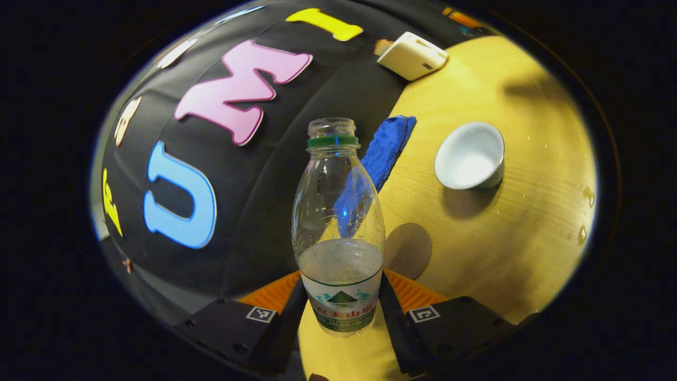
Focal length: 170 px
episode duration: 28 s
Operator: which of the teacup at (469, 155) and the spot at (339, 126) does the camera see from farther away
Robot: the teacup at (469, 155)
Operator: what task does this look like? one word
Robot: Pouring
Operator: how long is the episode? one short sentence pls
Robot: The episode is 28 s long.
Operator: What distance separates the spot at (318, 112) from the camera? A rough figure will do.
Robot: 39 cm
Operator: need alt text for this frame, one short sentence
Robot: A gripper holds an open plastic bottle over a table with a white cup and a blue cloth.
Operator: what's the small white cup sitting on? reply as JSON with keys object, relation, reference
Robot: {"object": "white cup", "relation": "on", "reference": "wooden table"}
